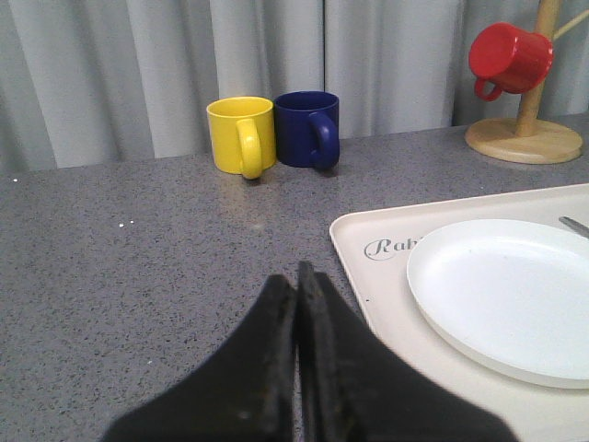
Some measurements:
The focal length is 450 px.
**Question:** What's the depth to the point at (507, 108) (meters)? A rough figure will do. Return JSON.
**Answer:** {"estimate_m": 0.72}

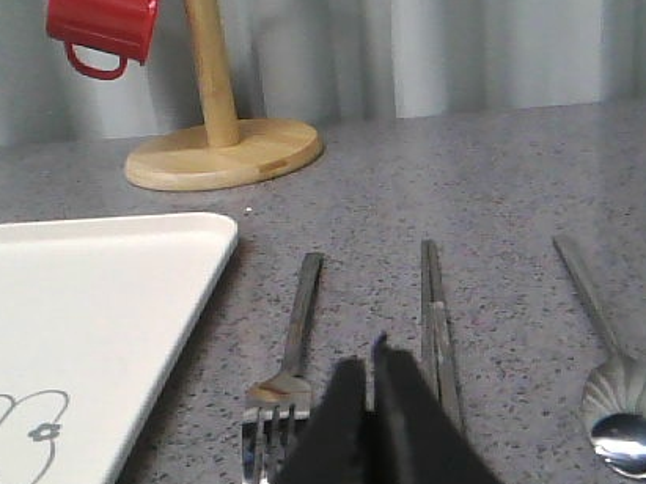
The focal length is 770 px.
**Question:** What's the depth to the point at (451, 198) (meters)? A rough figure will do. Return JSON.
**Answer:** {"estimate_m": 0.47}

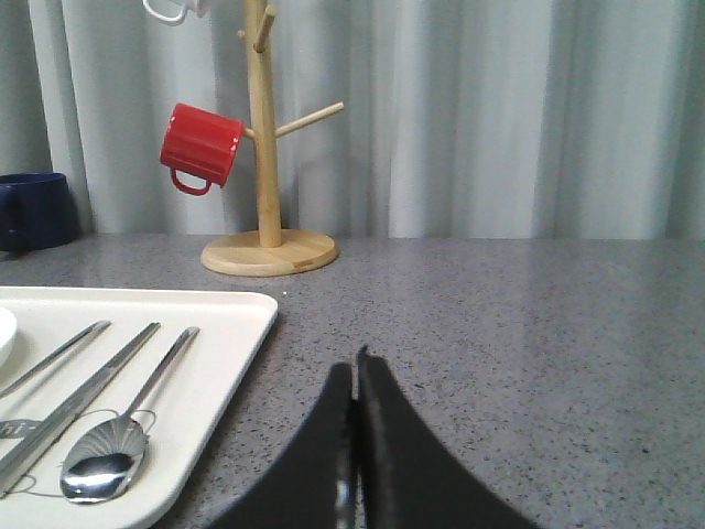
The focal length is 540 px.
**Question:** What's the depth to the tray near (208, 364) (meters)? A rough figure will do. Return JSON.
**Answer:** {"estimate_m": 0.37}

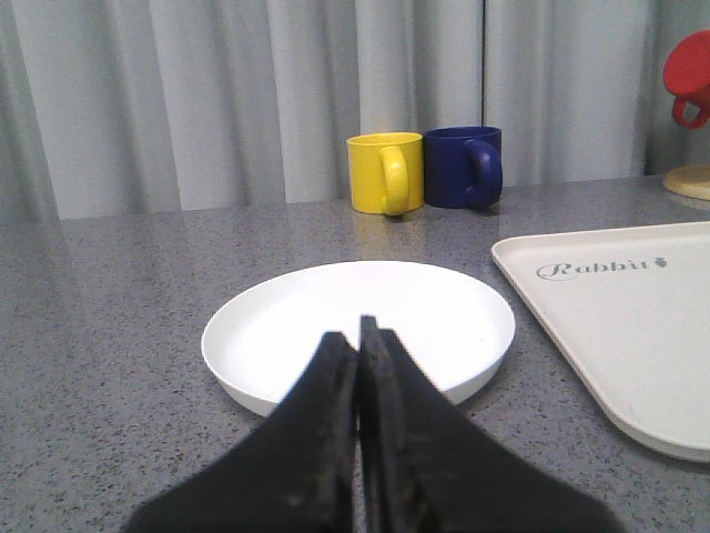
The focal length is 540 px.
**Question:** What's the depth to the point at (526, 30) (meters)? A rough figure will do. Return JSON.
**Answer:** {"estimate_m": 0.64}

